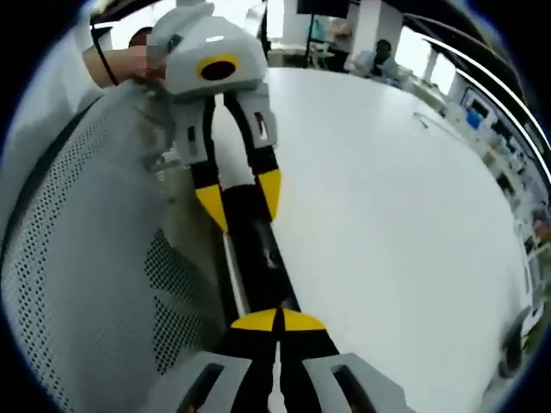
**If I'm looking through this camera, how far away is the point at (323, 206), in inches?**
7.7 inches

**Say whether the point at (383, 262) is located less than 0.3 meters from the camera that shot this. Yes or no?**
yes

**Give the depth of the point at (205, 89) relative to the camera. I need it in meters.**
0.100 meters

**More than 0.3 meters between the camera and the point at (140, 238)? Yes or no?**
no

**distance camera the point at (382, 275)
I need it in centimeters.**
15.6 centimeters

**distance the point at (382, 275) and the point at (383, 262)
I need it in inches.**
0.6 inches

